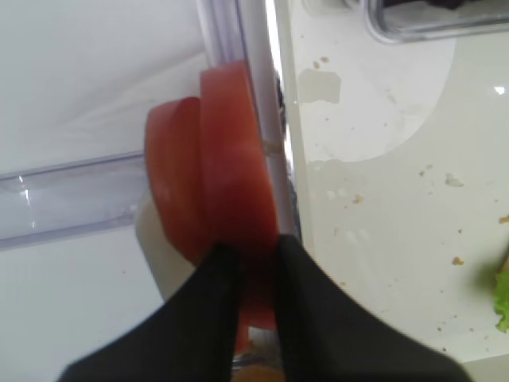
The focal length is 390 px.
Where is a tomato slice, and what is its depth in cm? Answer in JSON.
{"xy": [172, 134], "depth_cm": 10.8}
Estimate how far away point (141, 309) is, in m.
0.203
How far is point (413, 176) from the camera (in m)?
0.179
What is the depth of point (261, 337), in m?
0.217
